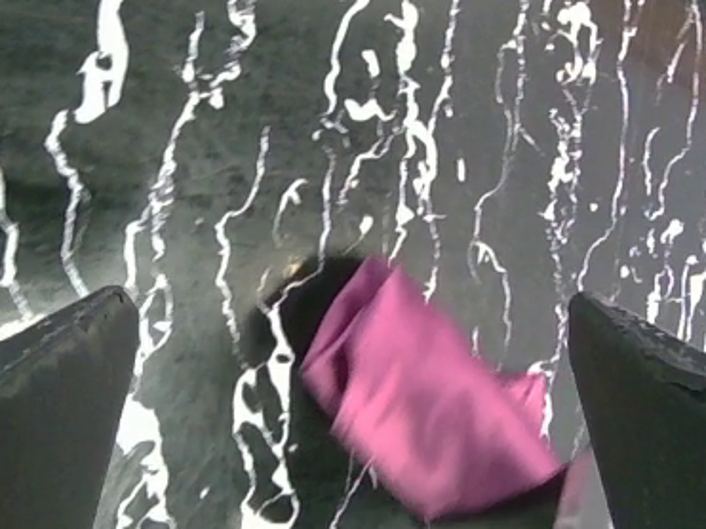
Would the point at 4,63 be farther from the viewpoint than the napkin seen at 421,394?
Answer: No
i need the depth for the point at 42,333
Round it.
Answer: 4 inches
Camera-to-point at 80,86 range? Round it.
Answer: 10 inches
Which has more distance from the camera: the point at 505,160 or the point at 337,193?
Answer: The point at 505,160
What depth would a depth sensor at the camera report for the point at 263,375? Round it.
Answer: 12 inches
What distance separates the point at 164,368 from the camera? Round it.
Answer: 11 inches
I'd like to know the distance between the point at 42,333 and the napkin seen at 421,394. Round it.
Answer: 8 inches
